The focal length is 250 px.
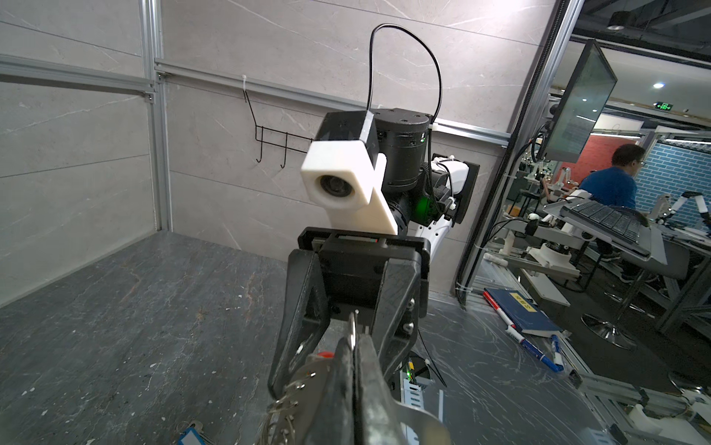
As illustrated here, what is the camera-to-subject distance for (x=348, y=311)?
19.3 centimetres

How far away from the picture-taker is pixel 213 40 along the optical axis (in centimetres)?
69.0

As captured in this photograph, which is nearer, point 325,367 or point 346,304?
point 325,367

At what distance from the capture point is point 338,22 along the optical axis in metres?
0.640

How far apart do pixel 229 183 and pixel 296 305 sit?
772 mm

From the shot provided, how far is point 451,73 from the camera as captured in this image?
642 millimetres

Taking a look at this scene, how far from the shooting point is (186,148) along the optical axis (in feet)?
2.590

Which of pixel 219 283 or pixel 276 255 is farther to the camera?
pixel 276 255

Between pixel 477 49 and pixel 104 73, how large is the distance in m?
0.907

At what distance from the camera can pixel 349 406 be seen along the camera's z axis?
0.065 m

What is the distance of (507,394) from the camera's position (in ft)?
1.727

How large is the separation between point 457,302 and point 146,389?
0.763 metres

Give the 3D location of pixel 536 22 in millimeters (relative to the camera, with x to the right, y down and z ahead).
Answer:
(431, -417, 588)

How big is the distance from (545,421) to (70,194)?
1133 mm

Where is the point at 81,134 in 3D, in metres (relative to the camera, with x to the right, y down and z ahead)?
(-0.645, -0.167, 0.584)

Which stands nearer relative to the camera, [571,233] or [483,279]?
[571,233]

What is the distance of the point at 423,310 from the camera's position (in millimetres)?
187
